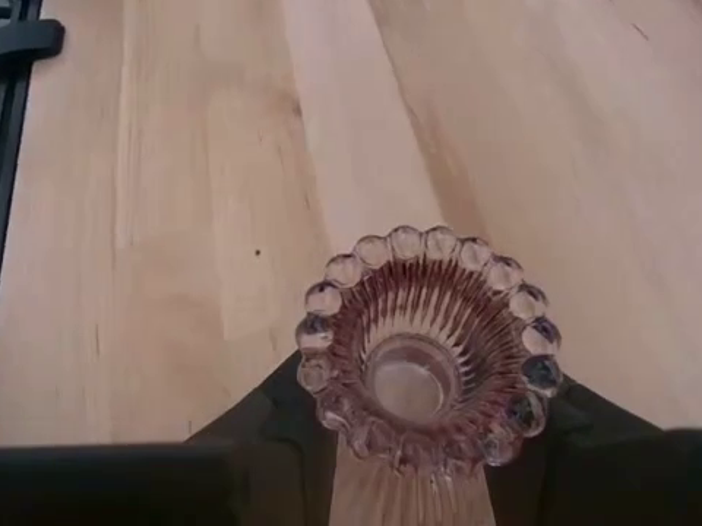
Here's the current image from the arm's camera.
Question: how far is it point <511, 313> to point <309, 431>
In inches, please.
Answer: 1.5 in

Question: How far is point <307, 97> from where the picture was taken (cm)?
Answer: 22.5 cm

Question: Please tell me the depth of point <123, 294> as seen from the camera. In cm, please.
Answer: 19.6 cm

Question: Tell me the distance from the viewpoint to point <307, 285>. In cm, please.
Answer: 18.1 cm

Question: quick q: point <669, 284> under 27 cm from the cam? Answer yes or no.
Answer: yes

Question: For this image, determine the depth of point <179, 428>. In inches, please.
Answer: 6.6 in

